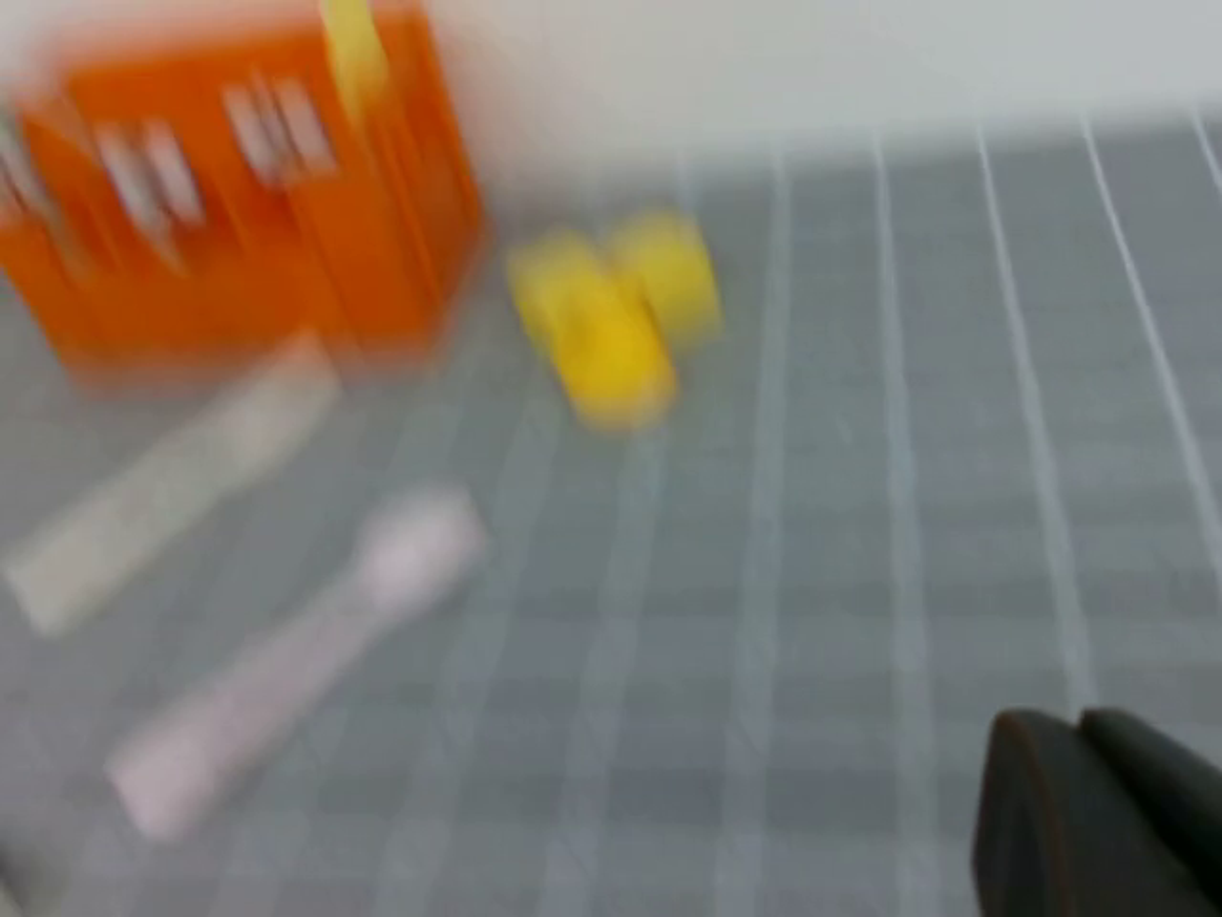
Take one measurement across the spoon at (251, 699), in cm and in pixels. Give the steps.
Physical size: about 16.2 cm
Endpoints: (126, 813), (470, 502)
Size in the image = sqrt((470 - 126)^2 + (813 - 502)^2) = 464 px
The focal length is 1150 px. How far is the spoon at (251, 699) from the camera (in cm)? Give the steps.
Distance = focal length * physical size / size in the image = 1150 * 16.2 / 464 = 40.2 cm
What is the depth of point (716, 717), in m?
0.37
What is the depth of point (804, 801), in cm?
34.5
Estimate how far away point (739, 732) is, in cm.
36.4
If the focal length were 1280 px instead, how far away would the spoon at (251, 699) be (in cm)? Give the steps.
Distance = focal length * physical size / size in the image = 1280 * 16.2 / 464 = 44.7 cm
